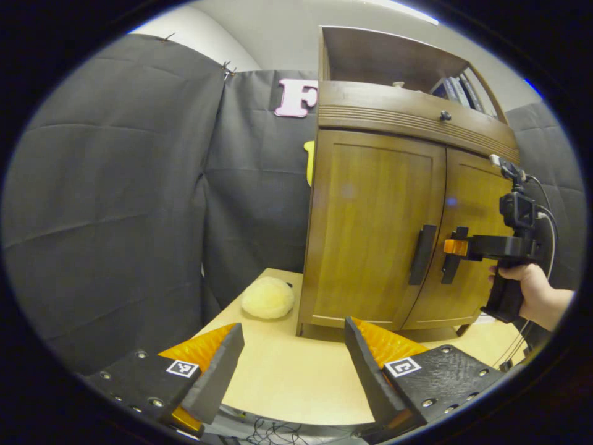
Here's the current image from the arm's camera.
Q1. What's the as-the-crow-flies distance from the spot at pixel (424, 193) to the spot at pixel (383, 361), in millimetres?
A1. 400

Q2. Distance to the spot at pixel (194, 88) exceeds distance to the yellow plush ball at (267, 298) by how much, in millimetres?
A2. 160

Q3. Range to the brown wooden shoe cabinet at (392, 204), in millimetres?
A3. 379

Q4. What is the depth value of the spot at pixel (411, 301), in millimetres?
A4. 408

Q5. What's the range from the camera to the spot at pixel (424, 193), in millimetres?
A5. 359

